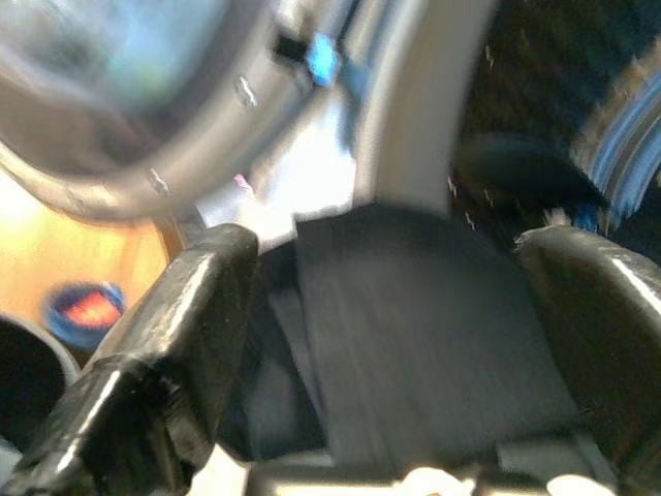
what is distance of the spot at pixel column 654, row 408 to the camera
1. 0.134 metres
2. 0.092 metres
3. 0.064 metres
3
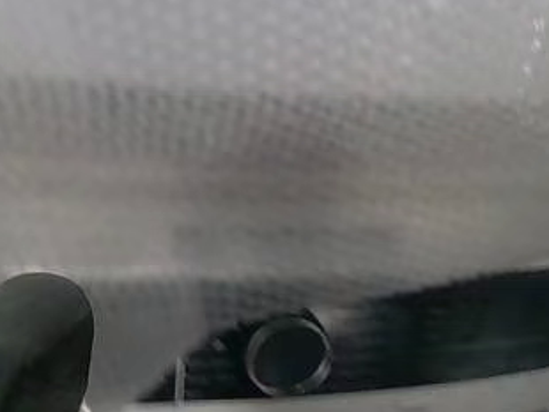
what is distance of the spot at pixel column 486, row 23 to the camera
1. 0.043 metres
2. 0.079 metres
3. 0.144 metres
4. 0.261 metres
4
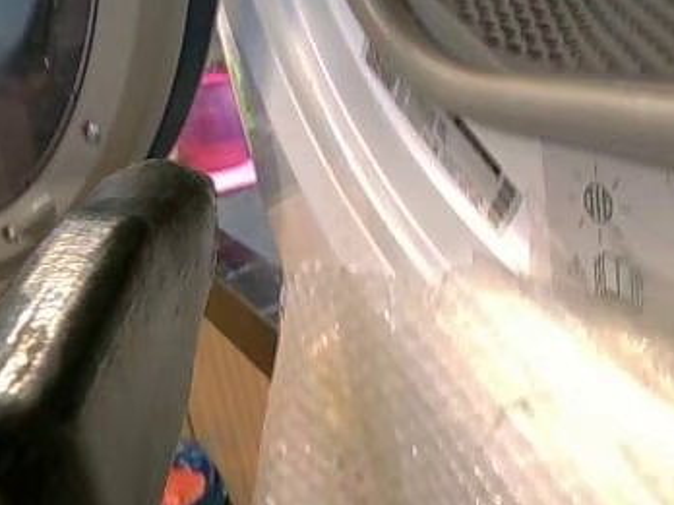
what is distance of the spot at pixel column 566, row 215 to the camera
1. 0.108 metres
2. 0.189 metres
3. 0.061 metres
2
